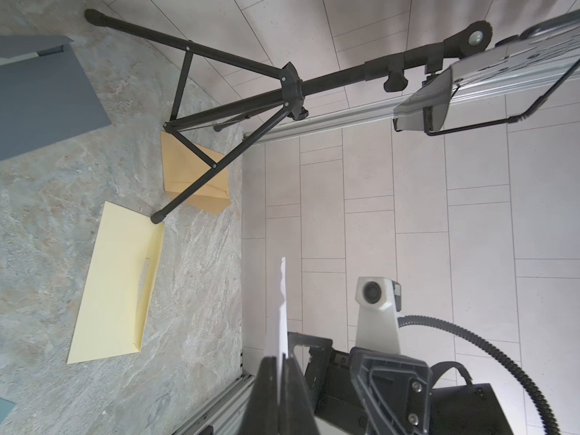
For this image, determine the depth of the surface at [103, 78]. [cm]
The camera is 37.5 centimetres from the surface at [103, 78].
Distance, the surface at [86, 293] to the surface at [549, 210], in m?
About 0.877 metres.
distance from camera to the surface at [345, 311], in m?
The surface at [345, 311] sits about 0.670 metres away.
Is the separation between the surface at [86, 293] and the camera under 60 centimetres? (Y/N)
Y
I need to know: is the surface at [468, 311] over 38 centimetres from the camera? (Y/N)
Y
